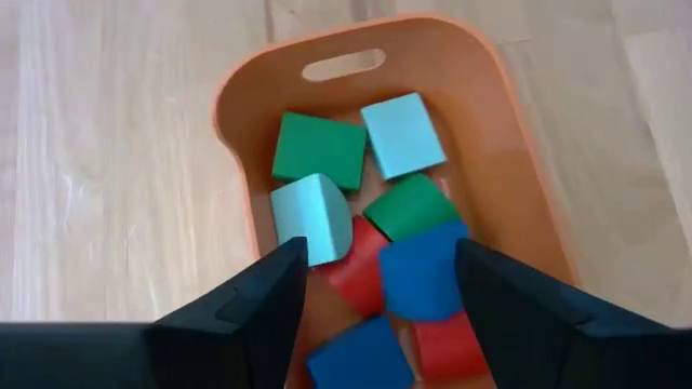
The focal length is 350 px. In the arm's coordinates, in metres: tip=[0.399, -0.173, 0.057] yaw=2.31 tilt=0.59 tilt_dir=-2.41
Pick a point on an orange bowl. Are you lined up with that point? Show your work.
Orange bowl: pixel (515, 129)
Spot straight below the gripper: (373, 265)
Error right in the image ≈ 0.048 m
Error up in the image ≈ 0.043 m
Image right, in the arm's axes = (cos(yaw), sin(yaw)) = (cos(2.31), sin(2.31)) = (-0.674, 0.739)
Image up, in the arm's axes = (-sin(yaw), cos(yaw)) = (-0.739, -0.674)
Move = error right × image right + error up × image up = 0.048 × (-0.674, 0.739) + 0.043 × (-0.739, -0.674) = (-0.064, 0.006) m
New position = tip + move = (0.399, -0.173) + (-0.064, 0.006) = (0.335, -0.167) m
Distance to move = √((-0.064)² + 0.006²) = 0.064 m
Lined up (within 0.02 m)? 0.064 ≥ 0.02, so no
